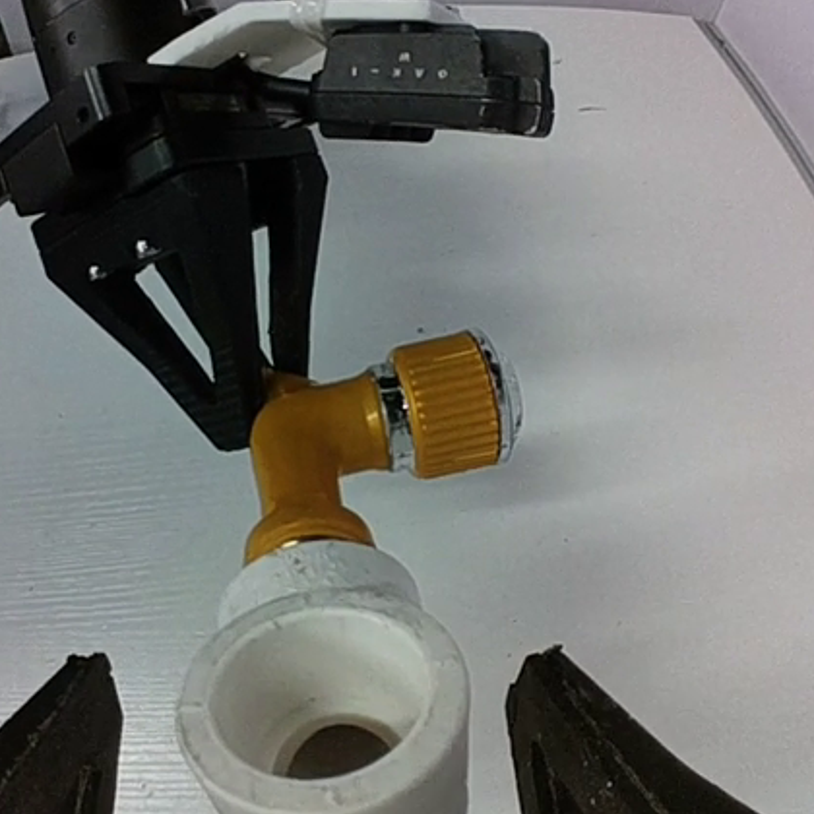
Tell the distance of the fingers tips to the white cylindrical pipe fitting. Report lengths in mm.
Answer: 7 millimeters
